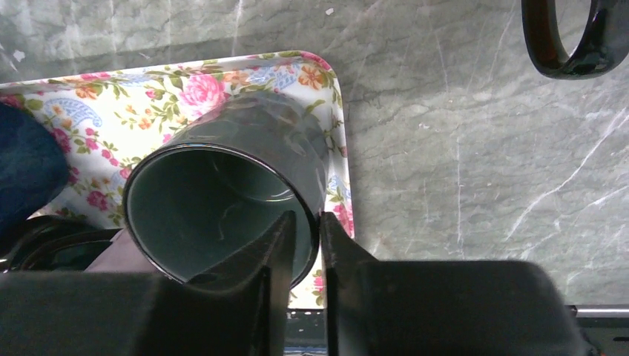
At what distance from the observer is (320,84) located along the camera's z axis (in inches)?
7.57

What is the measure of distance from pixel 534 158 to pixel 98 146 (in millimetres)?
301

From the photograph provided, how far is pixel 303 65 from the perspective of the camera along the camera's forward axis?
0.188 meters

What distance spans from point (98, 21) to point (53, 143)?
0.324 feet

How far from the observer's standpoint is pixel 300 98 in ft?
0.651

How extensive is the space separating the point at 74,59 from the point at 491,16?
0.819 ft

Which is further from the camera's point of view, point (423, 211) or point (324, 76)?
point (423, 211)

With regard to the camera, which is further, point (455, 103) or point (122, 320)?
point (455, 103)

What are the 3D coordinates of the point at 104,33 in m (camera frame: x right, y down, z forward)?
(-0.131, -0.086, 0.193)

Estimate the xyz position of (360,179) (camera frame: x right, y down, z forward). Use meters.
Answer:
(0.028, 0.002, 0.228)

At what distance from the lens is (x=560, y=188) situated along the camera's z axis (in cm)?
21.6

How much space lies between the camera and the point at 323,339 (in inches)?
13.02

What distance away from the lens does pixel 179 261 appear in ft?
0.511

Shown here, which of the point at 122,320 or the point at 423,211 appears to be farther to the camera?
the point at 423,211

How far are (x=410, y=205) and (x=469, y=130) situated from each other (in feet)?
0.220

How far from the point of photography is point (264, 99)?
18.0 cm
